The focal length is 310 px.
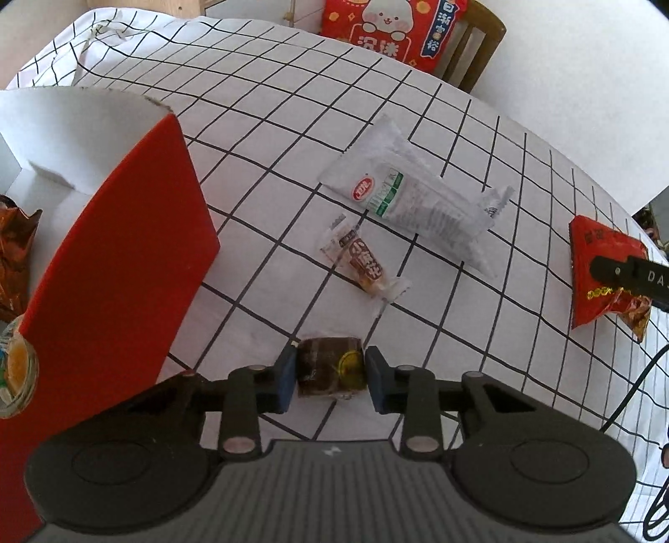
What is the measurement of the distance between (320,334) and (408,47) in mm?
778

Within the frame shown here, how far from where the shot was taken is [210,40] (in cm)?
28.5

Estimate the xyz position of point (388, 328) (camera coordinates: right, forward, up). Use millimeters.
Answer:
(33, 180, -30)

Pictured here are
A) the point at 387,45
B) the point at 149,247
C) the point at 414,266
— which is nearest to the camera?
the point at 149,247

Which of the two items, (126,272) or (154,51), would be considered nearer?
(126,272)

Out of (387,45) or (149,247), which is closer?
(149,247)

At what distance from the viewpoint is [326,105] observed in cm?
24.8

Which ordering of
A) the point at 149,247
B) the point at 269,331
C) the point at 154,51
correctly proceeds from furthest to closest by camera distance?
1. the point at 154,51
2. the point at 269,331
3. the point at 149,247

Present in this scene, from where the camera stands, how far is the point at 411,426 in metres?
0.07

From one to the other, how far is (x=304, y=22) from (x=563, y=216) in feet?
2.36

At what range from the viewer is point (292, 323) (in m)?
0.17

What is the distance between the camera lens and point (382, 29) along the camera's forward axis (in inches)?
23.03

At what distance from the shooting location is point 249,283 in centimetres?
17.9

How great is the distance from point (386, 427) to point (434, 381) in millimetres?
85

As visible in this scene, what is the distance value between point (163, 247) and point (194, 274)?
1.66 inches

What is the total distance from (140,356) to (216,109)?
0.21 metres

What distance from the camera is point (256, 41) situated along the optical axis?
28.8 centimetres

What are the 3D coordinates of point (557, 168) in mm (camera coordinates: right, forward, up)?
(255, 269, 124)

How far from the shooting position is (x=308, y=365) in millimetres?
137

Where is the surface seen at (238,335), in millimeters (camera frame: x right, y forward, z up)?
(-52, 167, -32)

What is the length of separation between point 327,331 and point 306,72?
10.08 inches

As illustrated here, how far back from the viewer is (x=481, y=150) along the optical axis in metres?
0.25

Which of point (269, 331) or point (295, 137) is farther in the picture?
point (295, 137)
